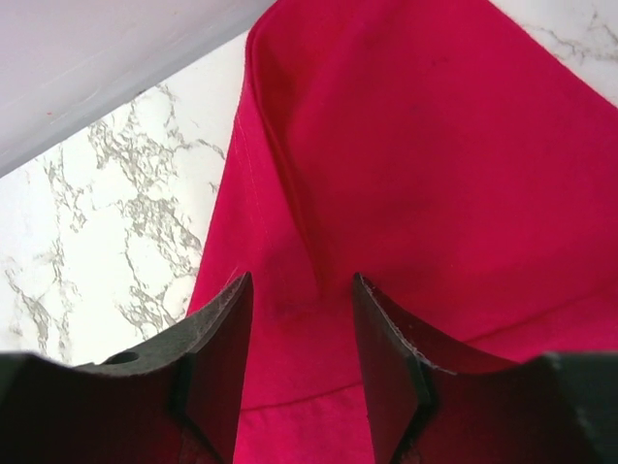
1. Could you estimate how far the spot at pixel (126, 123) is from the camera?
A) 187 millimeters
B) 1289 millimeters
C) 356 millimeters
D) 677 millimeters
A
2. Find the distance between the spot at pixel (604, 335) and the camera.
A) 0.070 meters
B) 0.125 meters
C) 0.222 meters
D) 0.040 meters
B
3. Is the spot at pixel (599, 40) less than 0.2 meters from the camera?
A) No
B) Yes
B
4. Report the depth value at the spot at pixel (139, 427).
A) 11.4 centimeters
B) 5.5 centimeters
B
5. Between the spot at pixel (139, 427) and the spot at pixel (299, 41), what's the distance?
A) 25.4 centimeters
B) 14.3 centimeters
B
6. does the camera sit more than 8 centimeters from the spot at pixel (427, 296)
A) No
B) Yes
B
